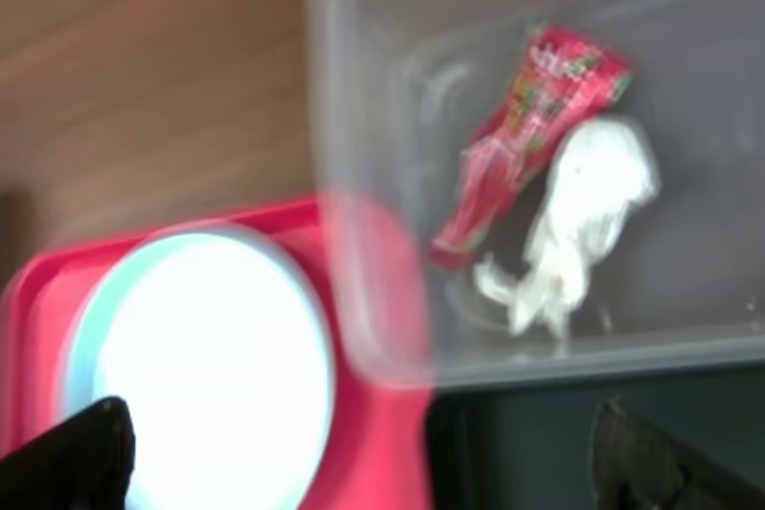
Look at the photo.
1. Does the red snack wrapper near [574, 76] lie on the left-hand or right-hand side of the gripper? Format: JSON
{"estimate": "right"}
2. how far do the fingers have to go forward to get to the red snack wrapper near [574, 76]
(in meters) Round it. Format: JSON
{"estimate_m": 0.22}
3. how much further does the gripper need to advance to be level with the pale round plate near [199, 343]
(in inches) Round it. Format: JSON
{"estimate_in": 8}
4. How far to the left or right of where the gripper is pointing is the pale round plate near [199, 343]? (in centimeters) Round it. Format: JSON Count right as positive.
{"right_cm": -10}
